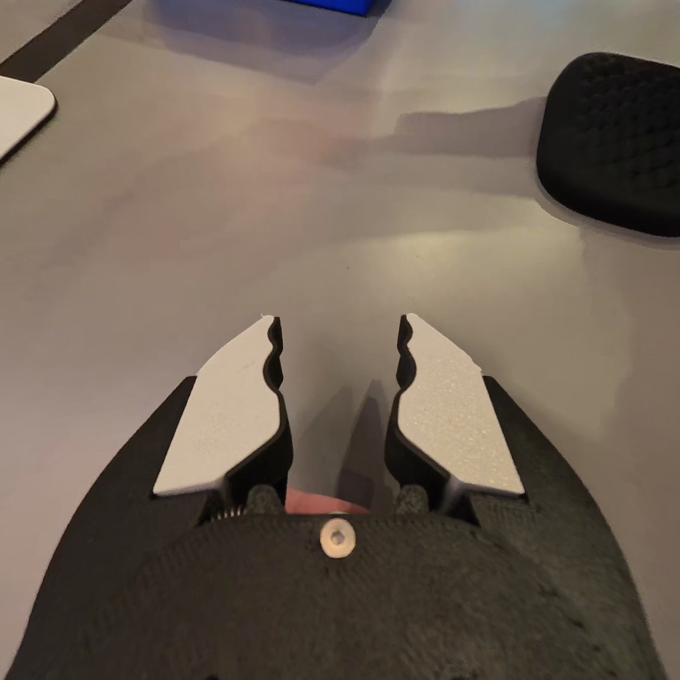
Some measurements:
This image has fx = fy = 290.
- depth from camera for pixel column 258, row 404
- 0.079 meters.
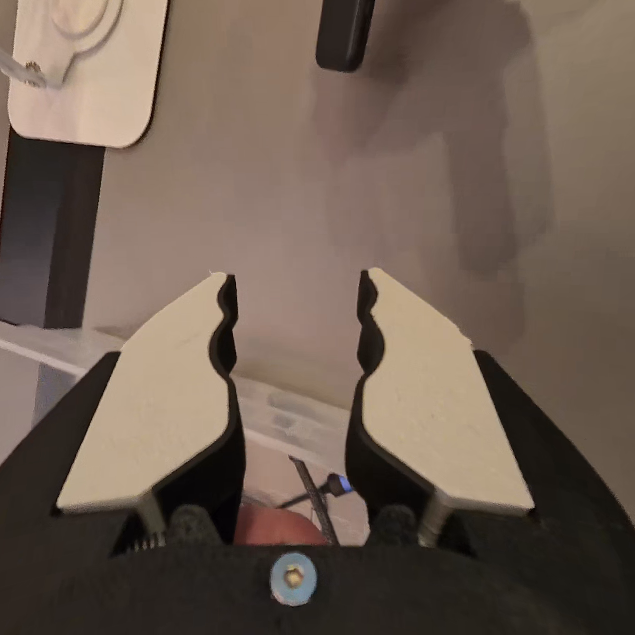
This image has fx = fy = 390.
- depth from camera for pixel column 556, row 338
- 0.229 meters.
